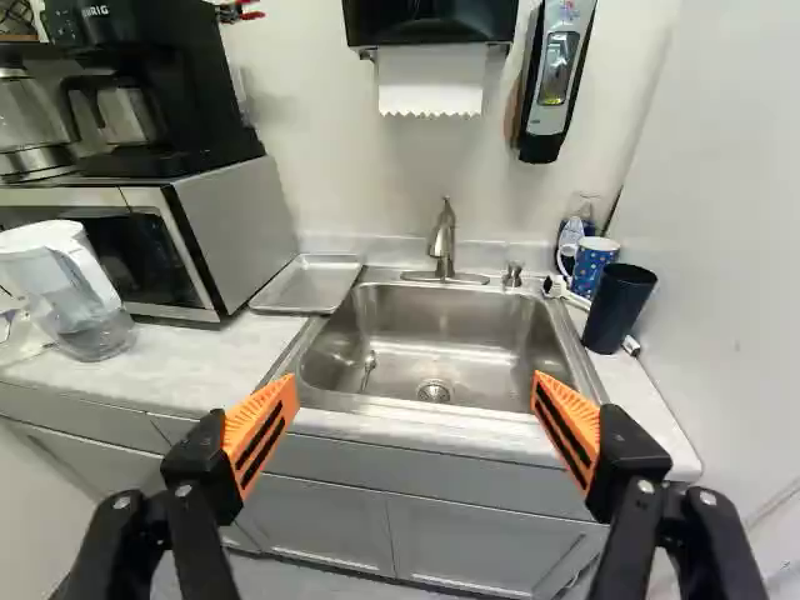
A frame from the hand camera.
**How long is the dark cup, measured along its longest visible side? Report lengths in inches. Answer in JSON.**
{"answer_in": 7.0}

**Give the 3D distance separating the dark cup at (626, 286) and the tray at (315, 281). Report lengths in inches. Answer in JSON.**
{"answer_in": 29.2}

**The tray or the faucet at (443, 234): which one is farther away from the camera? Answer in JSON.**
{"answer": "tray"}

